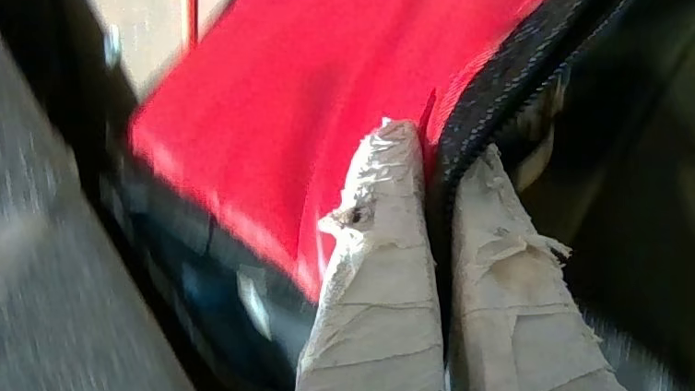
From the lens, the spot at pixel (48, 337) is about 646 mm away.
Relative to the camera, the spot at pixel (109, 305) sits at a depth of 687 mm.
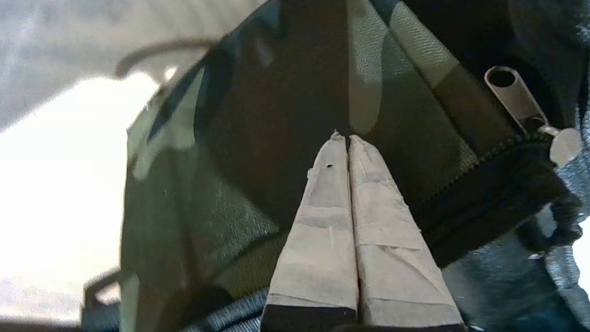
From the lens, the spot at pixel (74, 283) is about 371 mm away.
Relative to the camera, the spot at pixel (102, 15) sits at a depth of 212 mm.
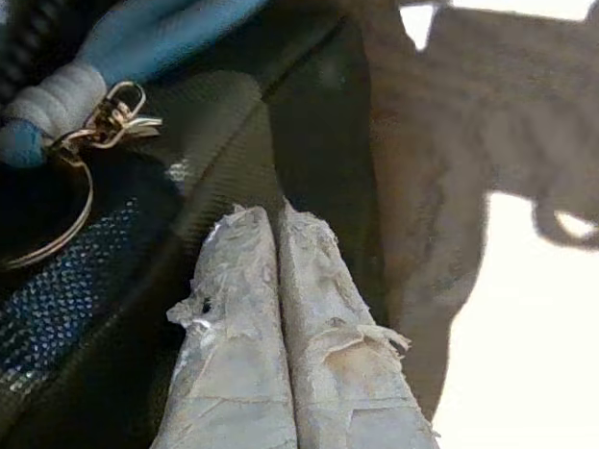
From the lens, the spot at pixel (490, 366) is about 243 mm away.
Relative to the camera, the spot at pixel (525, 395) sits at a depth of 243 mm.
